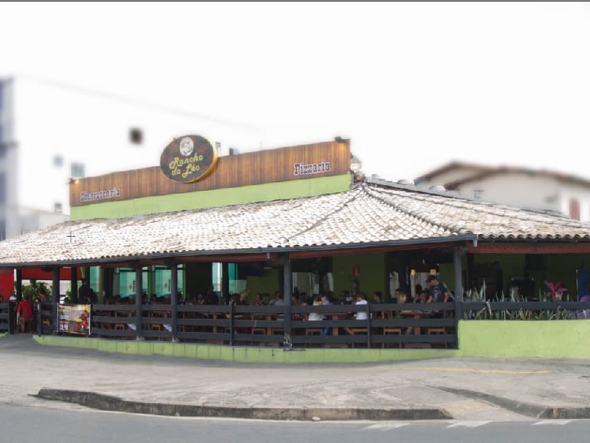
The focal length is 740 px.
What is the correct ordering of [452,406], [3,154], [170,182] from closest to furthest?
[3,154], [452,406], [170,182]

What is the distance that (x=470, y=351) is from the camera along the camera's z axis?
14078mm

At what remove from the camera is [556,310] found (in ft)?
48.5

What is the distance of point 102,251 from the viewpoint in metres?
18.4

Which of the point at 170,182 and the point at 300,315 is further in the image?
the point at 170,182

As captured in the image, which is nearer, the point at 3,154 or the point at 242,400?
the point at 3,154

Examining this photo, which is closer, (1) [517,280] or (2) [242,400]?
(2) [242,400]

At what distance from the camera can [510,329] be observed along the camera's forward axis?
45.8ft

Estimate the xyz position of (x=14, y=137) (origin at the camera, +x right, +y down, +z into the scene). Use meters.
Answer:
(-0.74, -0.22, 1.96)

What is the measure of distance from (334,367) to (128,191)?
13207 mm

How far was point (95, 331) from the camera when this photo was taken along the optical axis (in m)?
19.1

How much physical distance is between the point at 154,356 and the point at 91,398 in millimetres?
5821

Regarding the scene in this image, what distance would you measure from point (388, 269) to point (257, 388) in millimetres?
8375

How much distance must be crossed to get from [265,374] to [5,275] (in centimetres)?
1531

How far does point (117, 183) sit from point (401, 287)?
37.7 feet

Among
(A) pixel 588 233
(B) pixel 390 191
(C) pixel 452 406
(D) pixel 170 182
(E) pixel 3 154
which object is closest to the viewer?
(E) pixel 3 154

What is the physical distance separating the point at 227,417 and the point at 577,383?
5.43 m

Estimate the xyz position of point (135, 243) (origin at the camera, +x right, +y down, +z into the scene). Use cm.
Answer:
(-407, 56, 1888)

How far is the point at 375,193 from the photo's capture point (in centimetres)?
1886

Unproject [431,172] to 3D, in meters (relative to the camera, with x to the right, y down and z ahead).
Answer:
(6.93, -2.47, 37.80)

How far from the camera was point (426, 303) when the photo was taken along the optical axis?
14530 mm

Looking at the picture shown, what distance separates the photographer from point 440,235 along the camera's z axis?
1376cm

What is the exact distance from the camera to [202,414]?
400 inches
